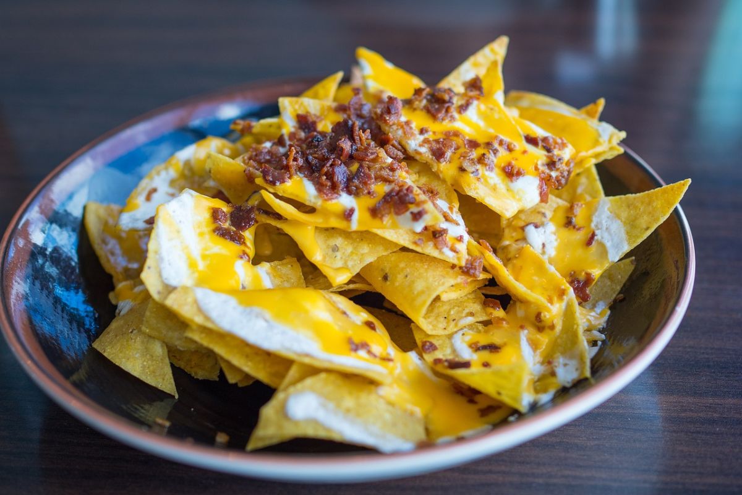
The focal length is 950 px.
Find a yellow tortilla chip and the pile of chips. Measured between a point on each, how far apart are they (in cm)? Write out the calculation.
Yellow tortilla chip: pixel (293, 327), depth ≈ 30.7 cm
Pile of chips: pixel (378, 255), depth ≈ 34.2 cm
Difference in the image plane ≈ 3.6 cm
Depth difference = 34.2 - 30.7 = 3.5 cm
Total distance = sqrt(difference in the image plane^2 + depth difference^2) = sqrt(3.6^2 + 3.5^2) = 5.0 cm
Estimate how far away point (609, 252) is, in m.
0.35
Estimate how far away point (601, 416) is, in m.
0.34
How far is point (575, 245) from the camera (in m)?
0.36
